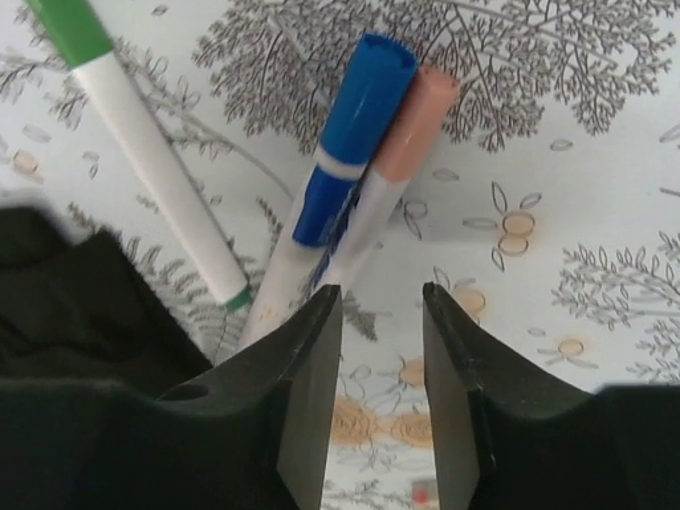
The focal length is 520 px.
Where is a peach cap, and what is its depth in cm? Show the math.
Position in the image: (414, 131)
Edges: (389, 180), (443, 71)
Apparent size = √((443 - 389)² + (180 - 71)²) = 122 px
Real size ≈ 3.2 cm
Distance from the camera = focal length × real size / apparent size = 520 × 3.2 / 122 = 13.6 cm
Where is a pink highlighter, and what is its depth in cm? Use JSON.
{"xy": [431, 93], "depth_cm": 12.7}
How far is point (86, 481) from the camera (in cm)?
3.1
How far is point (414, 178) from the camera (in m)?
0.154
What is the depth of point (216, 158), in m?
0.160
